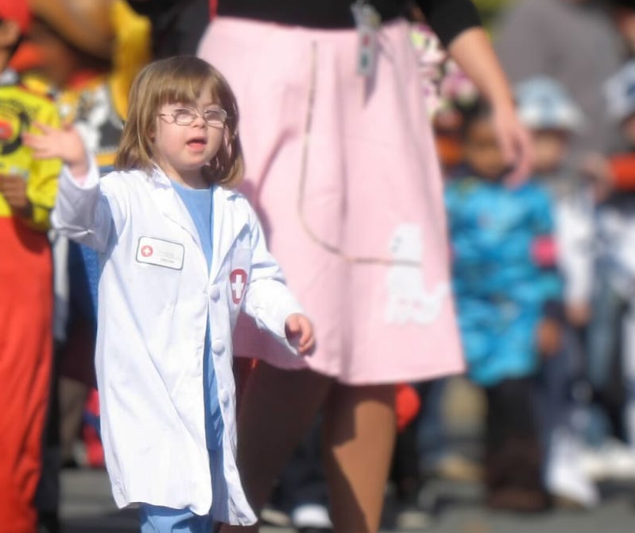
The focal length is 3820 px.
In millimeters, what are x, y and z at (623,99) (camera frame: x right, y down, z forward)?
(1539, -837, 19197)

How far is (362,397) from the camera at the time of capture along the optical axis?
10024mm

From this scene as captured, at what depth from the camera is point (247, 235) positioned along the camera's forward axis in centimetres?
904

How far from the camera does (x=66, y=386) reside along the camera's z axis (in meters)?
14.9

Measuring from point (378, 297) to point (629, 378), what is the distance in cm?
868

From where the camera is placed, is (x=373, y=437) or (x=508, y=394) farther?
(x=508, y=394)

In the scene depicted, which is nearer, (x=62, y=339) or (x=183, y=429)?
(x=183, y=429)

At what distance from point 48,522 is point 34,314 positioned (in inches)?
69.3

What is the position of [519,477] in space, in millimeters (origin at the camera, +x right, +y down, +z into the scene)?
(864, 903, 16343)

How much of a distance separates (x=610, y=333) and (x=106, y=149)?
21.1 ft

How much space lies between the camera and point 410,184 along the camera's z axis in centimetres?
1005

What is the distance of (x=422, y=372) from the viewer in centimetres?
996

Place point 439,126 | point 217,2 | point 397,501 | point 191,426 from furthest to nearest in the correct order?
point 439,126 → point 397,501 → point 217,2 → point 191,426

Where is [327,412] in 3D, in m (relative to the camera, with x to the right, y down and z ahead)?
(0.03, 0.39, 10.11)

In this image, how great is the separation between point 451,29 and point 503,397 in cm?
648

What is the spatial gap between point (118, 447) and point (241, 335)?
95 centimetres

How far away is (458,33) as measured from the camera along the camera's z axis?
10404 mm

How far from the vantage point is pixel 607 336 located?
18.7 meters

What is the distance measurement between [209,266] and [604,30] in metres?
12.5

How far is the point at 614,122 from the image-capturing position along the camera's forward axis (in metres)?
19.9

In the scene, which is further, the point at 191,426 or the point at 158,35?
the point at 158,35

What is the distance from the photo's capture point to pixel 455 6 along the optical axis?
10435 millimetres

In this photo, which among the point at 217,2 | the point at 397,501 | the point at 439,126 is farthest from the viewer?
the point at 439,126
